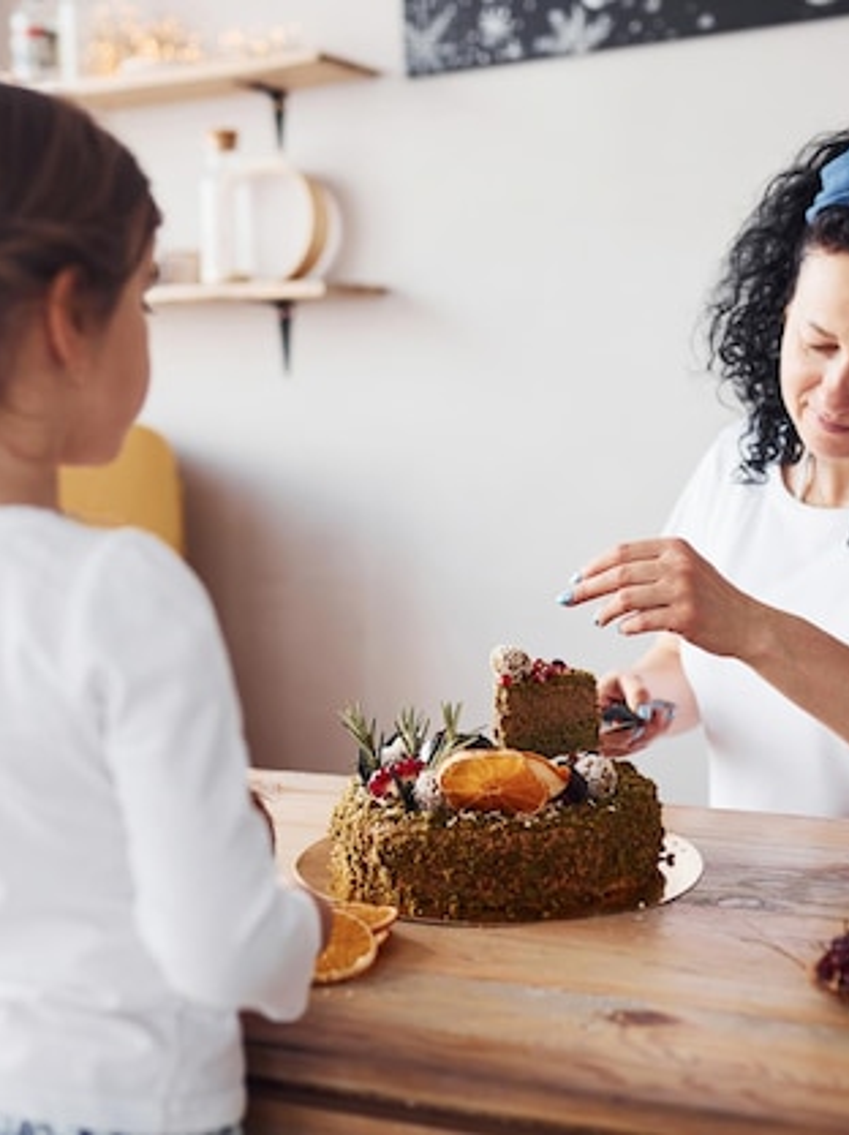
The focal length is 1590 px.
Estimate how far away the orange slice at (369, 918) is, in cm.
137.3
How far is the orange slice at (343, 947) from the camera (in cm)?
129.6
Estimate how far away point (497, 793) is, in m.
1.43
